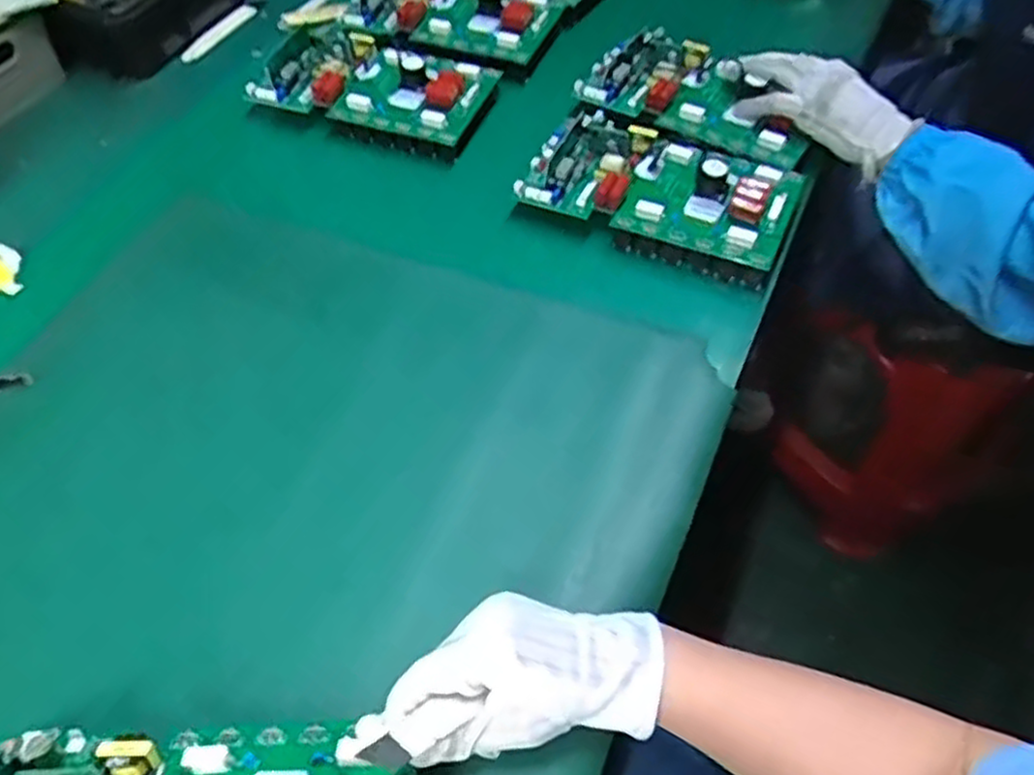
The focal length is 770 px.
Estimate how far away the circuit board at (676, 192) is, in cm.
69.9
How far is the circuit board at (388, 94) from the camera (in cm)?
78.3
